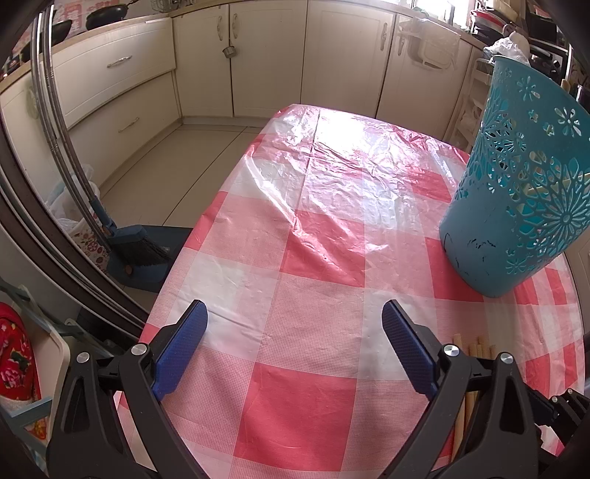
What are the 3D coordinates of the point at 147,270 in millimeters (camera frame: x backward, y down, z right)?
(-487, 78, -369)

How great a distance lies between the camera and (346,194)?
189mm

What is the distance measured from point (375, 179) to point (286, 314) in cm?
15.6

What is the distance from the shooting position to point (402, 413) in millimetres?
86

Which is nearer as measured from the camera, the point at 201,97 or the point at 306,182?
the point at 306,182

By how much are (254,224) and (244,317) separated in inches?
2.66

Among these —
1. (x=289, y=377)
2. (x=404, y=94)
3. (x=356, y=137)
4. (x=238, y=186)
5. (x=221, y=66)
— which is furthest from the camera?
(x=221, y=66)

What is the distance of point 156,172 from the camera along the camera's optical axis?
0.887m

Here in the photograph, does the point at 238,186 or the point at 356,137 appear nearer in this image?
the point at 238,186

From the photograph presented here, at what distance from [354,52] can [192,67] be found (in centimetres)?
82.1

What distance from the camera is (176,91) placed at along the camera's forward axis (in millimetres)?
979

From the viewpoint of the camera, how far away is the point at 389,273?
143 mm

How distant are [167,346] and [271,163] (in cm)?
17.7

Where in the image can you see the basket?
(516, 184)

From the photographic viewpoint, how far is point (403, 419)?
0.273 feet

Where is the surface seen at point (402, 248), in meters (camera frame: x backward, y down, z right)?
(-0.158, 0.007, 0.083)

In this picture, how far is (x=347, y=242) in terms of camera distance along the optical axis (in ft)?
0.515

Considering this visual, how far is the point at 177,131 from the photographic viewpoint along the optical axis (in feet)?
3.720
